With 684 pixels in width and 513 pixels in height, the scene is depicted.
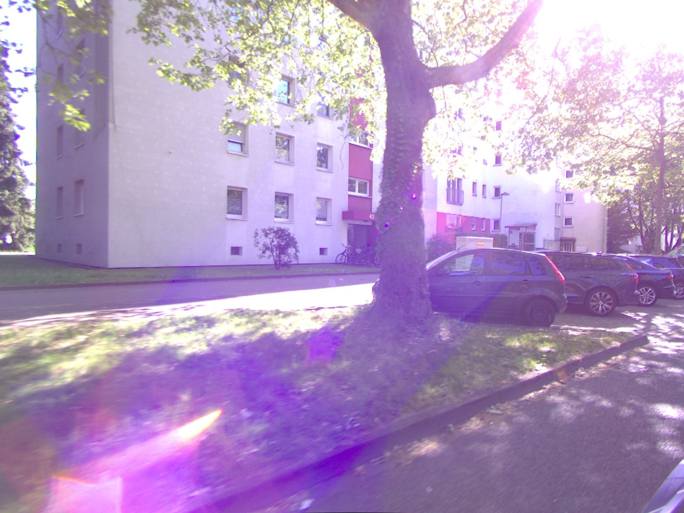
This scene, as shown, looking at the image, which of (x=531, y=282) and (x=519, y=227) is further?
(x=519, y=227)

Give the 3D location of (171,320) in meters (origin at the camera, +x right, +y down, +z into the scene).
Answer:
(-2.67, 0.97, 6.74)

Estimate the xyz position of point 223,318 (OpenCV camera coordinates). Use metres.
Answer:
(-1.91, 0.97, 6.95)

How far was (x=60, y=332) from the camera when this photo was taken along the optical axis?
5.76 m

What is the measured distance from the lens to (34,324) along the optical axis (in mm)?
6428

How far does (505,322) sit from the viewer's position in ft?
25.3

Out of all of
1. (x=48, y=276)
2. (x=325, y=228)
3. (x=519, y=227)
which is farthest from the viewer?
(x=519, y=227)

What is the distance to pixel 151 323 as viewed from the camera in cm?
647

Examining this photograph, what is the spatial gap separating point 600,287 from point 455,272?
13.9ft

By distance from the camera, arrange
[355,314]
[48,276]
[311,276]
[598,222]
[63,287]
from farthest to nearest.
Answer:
1. [598,222]
2. [311,276]
3. [48,276]
4. [63,287]
5. [355,314]

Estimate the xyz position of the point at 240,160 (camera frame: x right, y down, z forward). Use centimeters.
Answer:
(-446, -406, 1885)

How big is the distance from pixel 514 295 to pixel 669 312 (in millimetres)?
5596

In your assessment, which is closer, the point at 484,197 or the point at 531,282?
the point at 531,282

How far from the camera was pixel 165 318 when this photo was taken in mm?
6714

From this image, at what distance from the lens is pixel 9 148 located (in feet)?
89.1

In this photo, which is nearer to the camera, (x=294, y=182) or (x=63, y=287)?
(x=63, y=287)

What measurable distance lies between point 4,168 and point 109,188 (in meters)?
17.0

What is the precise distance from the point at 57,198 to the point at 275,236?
39.3 ft

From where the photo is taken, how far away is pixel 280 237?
16.8m

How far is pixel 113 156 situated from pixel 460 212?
80.0 feet

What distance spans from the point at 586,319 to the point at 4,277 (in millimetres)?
13621

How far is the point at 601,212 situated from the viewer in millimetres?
47187

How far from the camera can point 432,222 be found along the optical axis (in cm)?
2956
